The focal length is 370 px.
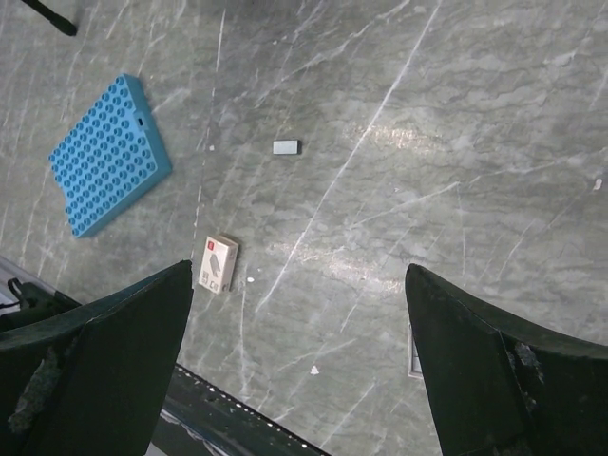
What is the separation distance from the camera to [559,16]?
0.780 ft

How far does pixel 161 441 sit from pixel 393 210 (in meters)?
0.406

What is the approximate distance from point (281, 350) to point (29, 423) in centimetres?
30.9

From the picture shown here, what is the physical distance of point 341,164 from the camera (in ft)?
1.046

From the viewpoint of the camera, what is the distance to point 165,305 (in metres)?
0.123

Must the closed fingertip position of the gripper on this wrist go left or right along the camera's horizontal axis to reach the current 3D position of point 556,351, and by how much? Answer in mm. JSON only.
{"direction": "right", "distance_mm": 47}

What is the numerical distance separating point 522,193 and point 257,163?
0.227 meters

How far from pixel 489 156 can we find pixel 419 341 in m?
0.183

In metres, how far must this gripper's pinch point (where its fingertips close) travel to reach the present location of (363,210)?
0.173

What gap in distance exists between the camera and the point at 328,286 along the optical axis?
333 millimetres

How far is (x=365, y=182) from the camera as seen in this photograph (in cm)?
30.9

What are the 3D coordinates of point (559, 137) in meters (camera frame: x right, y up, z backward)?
(0.162, 0.058, -0.242)

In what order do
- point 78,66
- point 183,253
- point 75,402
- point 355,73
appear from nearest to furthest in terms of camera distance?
1. point 75,402
2. point 355,73
3. point 183,253
4. point 78,66

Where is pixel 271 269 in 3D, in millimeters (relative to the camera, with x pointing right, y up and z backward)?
(-38, -42, -363)

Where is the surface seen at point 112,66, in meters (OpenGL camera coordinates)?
(-0.248, 0.199, -0.463)

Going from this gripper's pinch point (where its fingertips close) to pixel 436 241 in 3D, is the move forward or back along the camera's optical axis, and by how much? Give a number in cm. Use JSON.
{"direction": "forward", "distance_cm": 13.5}

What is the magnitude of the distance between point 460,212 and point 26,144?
0.648 metres

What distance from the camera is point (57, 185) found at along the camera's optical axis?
54.5cm

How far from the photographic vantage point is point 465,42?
10.44 inches

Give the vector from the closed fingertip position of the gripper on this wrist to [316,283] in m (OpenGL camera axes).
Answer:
(0.011, -0.034, -0.189)

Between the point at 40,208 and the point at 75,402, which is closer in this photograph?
the point at 75,402

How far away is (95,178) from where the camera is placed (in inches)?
18.21

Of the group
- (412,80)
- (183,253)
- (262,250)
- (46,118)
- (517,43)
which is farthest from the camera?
(46,118)

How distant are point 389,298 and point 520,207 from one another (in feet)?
0.391

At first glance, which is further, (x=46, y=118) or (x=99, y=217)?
(x=46, y=118)

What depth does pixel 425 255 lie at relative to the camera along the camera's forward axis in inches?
11.39

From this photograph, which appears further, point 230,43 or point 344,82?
point 230,43
